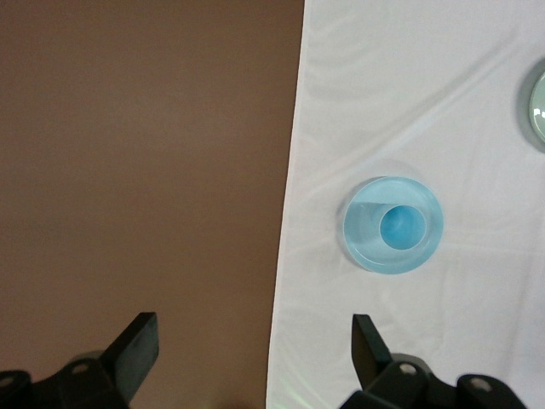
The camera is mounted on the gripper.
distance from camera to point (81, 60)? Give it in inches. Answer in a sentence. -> In this image, the depth of point (81, 60) is roughly 23.0 in.
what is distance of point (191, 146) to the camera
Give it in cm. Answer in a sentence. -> From the viewpoint of this photo, point (191, 146) is 60.5 cm away.
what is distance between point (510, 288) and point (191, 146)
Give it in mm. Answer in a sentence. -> distance from point (510, 288) to point (191, 146) is roughly 668 mm
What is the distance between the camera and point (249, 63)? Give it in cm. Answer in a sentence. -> Seen from the camera, point (249, 63) lies at a depth of 58.2 cm.
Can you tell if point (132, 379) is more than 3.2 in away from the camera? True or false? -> true
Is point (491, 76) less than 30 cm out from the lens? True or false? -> false
